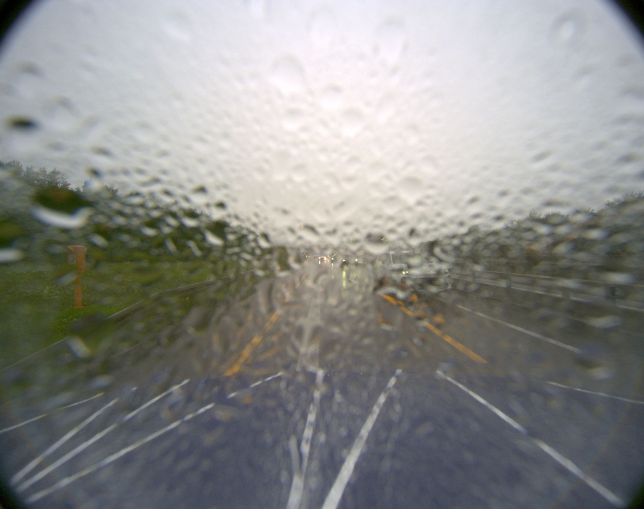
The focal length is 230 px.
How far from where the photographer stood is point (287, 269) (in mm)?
23320

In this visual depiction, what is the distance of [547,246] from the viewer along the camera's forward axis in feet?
82.1

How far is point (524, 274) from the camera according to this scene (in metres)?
14.1

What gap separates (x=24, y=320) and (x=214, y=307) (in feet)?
15.4

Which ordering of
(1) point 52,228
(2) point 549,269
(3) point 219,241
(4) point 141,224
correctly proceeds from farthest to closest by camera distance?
(3) point 219,241 → (4) point 141,224 → (1) point 52,228 → (2) point 549,269

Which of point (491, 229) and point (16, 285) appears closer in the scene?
point (16, 285)

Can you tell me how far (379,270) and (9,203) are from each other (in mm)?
38090

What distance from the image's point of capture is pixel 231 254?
53.6m

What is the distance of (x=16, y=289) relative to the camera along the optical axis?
8.55 meters

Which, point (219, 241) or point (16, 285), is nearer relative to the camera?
point (16, 285)

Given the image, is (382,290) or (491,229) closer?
(382,290)

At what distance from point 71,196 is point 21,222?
11489 mm

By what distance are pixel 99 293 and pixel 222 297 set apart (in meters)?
5.50

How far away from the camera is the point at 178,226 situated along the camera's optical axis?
44.7 meters

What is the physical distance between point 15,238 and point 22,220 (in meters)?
2.01

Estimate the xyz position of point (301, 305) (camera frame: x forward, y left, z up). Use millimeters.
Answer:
(7424, 711, -1587)

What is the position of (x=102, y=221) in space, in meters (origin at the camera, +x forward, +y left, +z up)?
(37.78, 36.95, 5.95)

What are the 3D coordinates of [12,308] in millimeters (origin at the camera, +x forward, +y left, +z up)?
(6917, 9520, -1582)

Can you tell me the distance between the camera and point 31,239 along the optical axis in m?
25.8

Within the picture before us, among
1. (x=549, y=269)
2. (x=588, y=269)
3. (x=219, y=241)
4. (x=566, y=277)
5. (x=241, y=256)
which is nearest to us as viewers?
(x=588, y=269)

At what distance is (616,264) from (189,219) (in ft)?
183

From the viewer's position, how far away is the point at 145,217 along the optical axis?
3891cm

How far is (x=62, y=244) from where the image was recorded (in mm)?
27818
